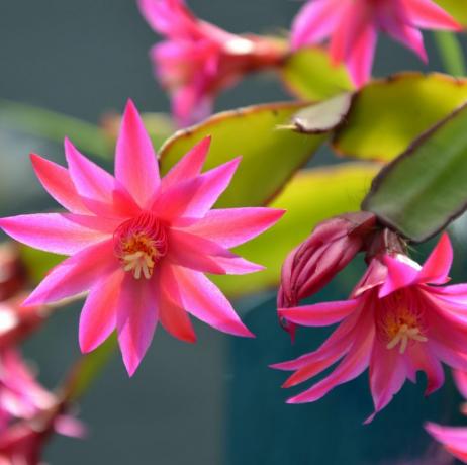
Seen from the camera, the flower center @ (141, 244) lies at a depth of 19 centimetres.
